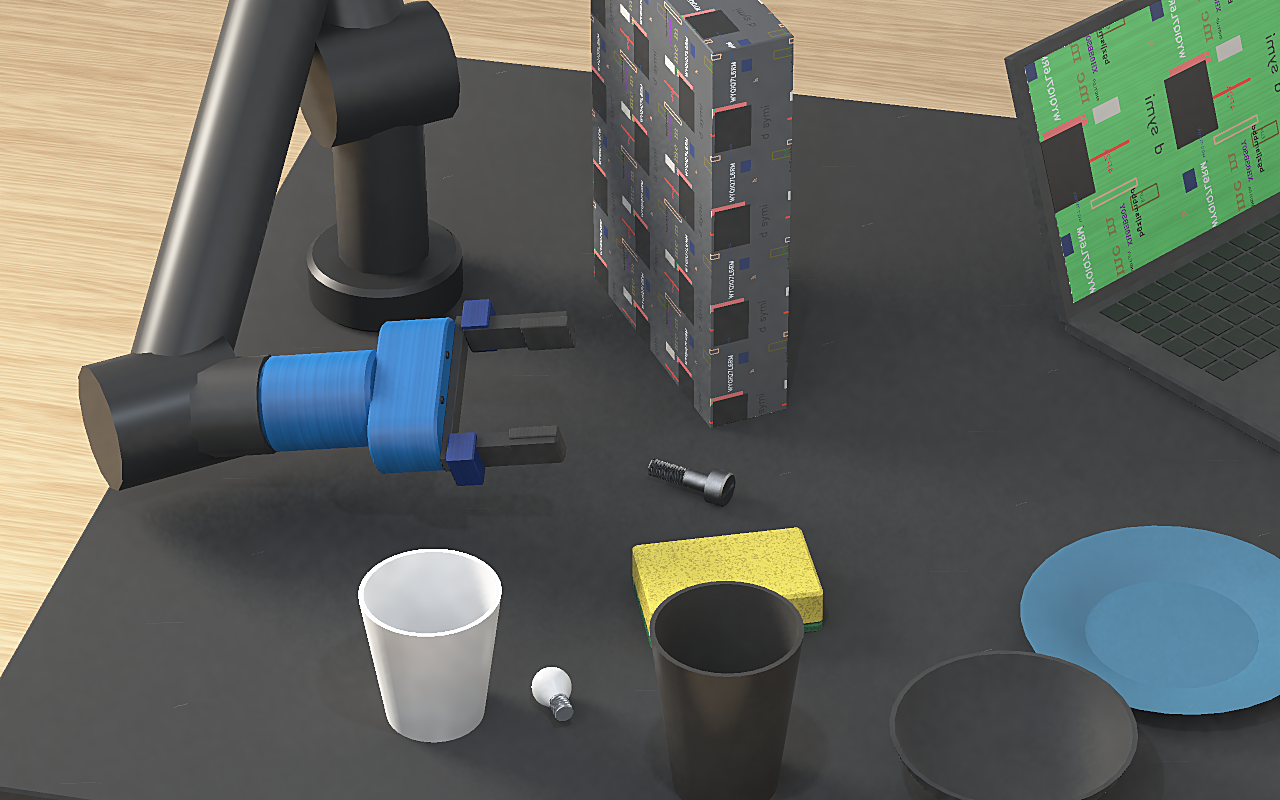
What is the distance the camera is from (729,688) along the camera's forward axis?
84.66 inches

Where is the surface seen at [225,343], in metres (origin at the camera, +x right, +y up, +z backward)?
(-0.262, 0.036, -2.433)

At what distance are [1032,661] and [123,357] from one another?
60.7 cm

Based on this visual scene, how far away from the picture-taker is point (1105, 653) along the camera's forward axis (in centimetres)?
233.3

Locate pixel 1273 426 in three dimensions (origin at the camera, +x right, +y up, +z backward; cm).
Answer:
(41.4, -1.7, -251.4)

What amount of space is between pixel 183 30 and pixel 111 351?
0.67 meters

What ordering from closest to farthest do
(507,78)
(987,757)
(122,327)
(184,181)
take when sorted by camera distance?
(987,757) → (184,181) → (507,78) → (122,327)

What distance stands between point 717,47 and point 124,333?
1.72 m

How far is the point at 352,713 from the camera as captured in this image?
2.30 m

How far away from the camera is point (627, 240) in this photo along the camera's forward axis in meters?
2.60

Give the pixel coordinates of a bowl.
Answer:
[1012, 729]

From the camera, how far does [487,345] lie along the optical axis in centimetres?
242.8

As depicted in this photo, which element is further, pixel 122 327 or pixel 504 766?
pixel 122 327

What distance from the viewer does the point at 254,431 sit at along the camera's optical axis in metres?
2.40

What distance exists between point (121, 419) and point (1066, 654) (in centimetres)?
60.1

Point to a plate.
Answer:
[1163,617]

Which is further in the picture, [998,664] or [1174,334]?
[1174,334]

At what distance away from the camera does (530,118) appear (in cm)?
286.5

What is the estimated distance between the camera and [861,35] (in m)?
4.50
